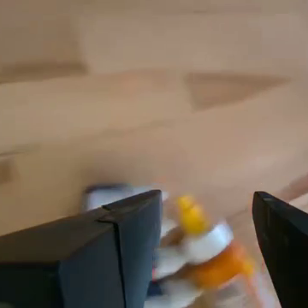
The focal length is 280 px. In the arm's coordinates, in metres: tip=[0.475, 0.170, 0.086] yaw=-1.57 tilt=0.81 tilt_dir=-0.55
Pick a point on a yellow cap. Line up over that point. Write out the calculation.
Yellow cap: at (193, 217)
Where the gripper would land: (134, 218)
Error right in the image: about 0.033 m
Error up in the image: about 0.000 m
Image right, in the arm's axes = (cos(yaw), sin(yaw)) = (cos(-1.57), sin(-1.57)) = (0.001, -1.000)
Image up, in the arm's axes = (-sin(yaw), cos(yaw)) = (1.000, 0.001)
Move = error right * image right + error up * image up = 0.033 * (0.001, -1.000) + 0.000 * (1.000, 0.001) = (0.000, -0.033) m
Target = tip + move = (0.475, 0.170) + (0.000, -0.033) = (0.475, 0.137) m
Length of the move = sqrt(0.000^2 + (-0.033)^2) = 0.033 m
Lined up to begin with (within 0.02 m)? 0.033 >= 0.02, so no
